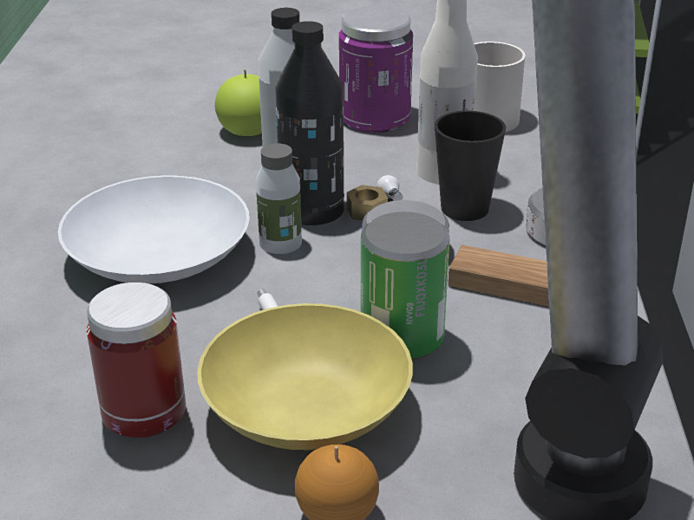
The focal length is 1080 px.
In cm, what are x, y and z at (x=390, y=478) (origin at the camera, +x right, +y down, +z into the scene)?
(3.3, 16.5, 81.2)

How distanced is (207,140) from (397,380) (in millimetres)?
518

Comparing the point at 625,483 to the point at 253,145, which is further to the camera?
the point at 253,145

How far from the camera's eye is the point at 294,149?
1.07 meters

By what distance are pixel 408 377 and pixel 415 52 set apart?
75.7 centimetres

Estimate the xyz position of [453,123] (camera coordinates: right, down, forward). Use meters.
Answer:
(0.110, -0.141, 1.119)

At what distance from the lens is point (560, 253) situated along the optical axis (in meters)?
0.68

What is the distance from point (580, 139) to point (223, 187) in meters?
0.54

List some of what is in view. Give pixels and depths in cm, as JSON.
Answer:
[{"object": "nut", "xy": [364, 200], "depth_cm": 114.5}, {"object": "jar", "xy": [136, 360], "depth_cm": 80.2}]

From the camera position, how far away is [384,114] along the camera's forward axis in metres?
1.27

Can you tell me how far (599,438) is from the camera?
724mm

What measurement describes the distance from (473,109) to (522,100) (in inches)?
9.12

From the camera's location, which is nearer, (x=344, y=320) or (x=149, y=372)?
(x=149, y=372)

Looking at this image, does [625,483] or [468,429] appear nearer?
[625,483]

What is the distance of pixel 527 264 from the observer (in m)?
1.01

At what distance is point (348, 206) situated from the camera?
3.723 ft

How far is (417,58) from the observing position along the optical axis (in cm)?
147.8

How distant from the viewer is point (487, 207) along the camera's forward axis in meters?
1.12
